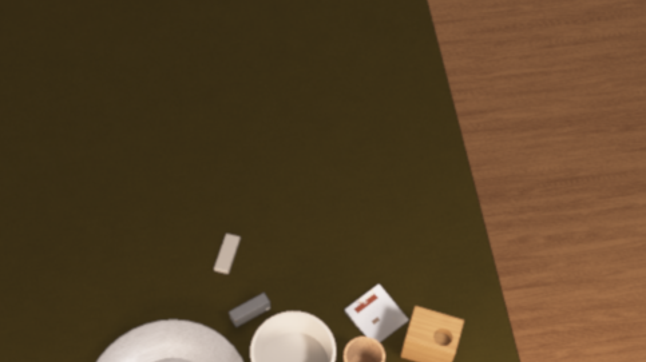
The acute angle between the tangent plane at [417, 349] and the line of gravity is 1°.
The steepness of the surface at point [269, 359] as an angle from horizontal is 1°.
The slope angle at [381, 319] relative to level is 8°.
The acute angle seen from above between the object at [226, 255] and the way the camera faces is 14°.
